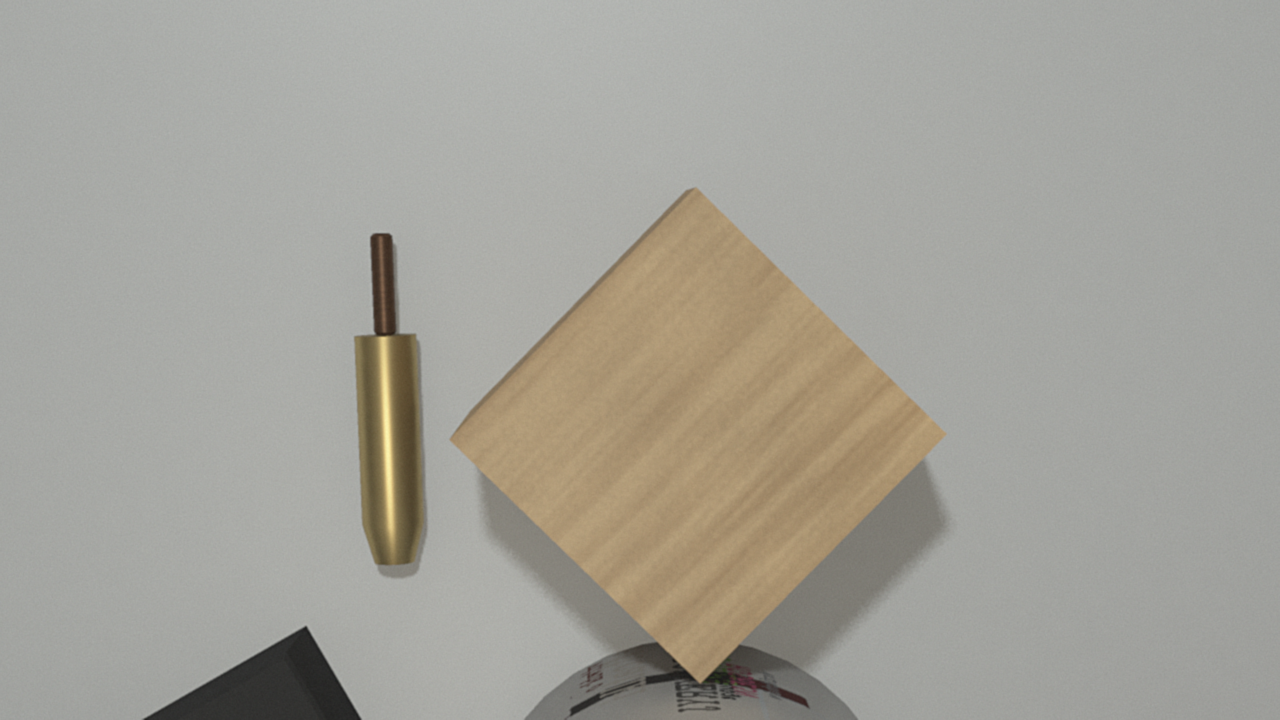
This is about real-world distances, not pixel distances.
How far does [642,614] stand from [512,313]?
0.244ft

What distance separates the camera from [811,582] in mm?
425

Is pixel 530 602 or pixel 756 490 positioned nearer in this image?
pixel 756 490

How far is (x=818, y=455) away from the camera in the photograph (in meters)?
0.368

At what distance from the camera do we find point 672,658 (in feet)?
1.318

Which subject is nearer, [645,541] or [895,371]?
[645,541]

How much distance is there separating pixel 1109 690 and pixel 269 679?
15.0 cm

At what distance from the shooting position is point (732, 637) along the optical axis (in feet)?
1.213

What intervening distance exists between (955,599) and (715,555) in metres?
0.073

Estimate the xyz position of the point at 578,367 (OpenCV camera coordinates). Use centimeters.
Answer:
(-1.0, 0.1, 36.7)

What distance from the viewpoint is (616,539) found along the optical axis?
1.209 feet

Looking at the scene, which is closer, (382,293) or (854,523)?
(854,523)

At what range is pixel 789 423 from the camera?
0.368 metres

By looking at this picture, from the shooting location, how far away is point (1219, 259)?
0.422 meters

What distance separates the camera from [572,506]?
368 mm

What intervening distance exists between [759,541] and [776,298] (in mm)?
38

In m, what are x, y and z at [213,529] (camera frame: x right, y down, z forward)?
(-0.077, 0.030, 0.423)

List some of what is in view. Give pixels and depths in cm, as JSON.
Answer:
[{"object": "plug", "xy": [388, 422], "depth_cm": 41.1}]
